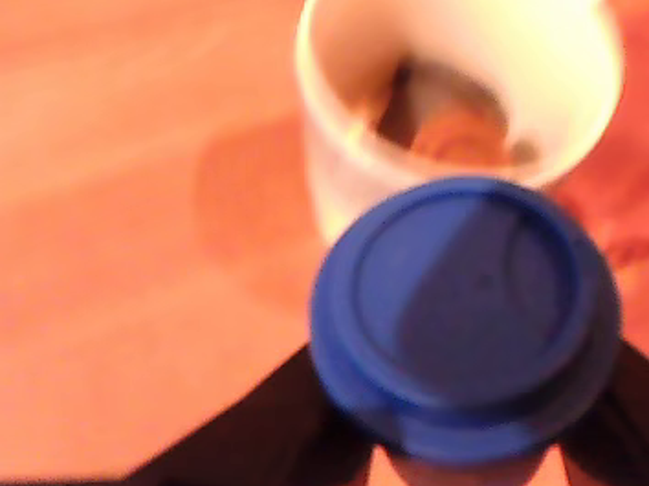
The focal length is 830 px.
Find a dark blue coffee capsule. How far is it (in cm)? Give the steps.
Location: (462, 309)
Opposite edges: (358, 218), (568, 428)
Size in the image = √((568 - 358)² + (428 - 218)²) = 297 px
True size ≈ 3.4 cm
Depth = focal length × true size / size in the image = 830 × 3.4 / 297 = 9.5 cm
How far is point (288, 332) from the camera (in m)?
0.25
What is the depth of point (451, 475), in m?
0.10
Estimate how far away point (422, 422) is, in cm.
8.9
